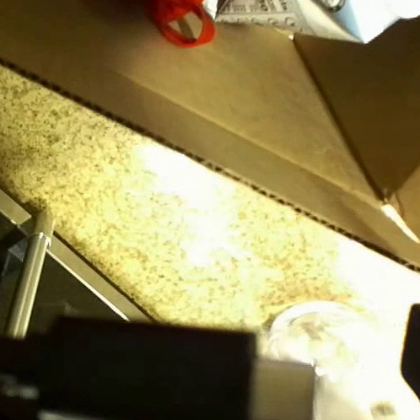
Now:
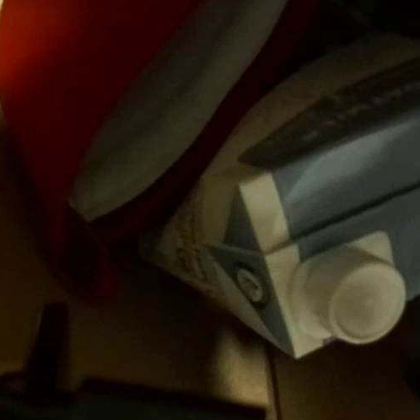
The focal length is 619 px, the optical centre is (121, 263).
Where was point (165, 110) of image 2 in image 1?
out of view
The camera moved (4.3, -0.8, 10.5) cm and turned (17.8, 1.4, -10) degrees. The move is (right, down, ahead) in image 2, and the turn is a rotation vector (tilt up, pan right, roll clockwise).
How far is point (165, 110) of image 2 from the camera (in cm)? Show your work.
In image 1: out of view, so can't triangulate
Depth ≈ 26.0 cm
